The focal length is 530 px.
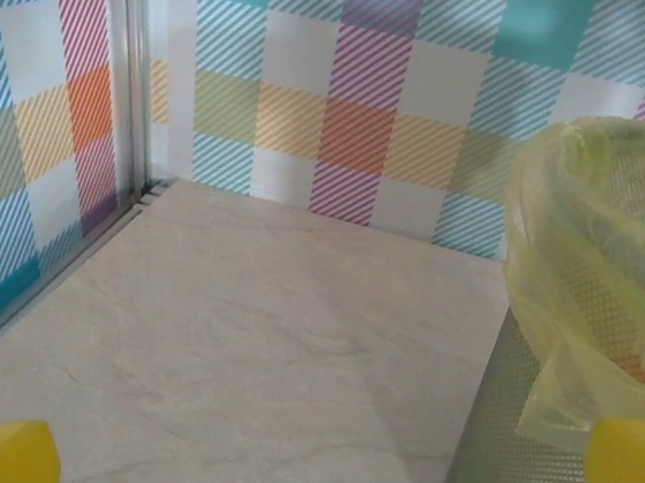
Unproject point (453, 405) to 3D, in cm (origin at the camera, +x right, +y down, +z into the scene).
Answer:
(12.1, 15.3, 48.9)

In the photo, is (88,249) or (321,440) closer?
(321,440)

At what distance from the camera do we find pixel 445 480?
422mm

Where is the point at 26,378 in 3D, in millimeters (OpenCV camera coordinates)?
(-250, 116, 438)

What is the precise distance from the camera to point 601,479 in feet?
0.29

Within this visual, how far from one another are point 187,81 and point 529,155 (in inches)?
20.57

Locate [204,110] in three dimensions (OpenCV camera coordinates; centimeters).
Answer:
(-15.8, -17.4, 70.6)

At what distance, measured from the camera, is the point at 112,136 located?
2.303 feet

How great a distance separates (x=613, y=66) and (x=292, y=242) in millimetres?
416

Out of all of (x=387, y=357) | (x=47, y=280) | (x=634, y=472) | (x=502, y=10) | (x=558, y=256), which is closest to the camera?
(x=634, y=472)

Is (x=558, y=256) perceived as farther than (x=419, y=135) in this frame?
No

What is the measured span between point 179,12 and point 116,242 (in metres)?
0.29

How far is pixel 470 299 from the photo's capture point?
2.081 feet

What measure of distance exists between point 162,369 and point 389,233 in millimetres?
377

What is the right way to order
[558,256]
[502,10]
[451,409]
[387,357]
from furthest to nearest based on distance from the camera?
[502,10]
[387,357]
[451,409]
[558,256]

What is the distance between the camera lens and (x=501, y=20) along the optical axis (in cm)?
57.9

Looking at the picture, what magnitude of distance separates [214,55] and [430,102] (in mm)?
275

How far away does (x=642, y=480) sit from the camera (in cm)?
7.9

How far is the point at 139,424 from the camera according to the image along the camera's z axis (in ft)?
1.38

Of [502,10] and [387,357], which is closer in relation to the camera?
[387,357]

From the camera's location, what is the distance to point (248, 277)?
599mm

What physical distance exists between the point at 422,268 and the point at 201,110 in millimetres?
358

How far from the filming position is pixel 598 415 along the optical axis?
0.679 ft
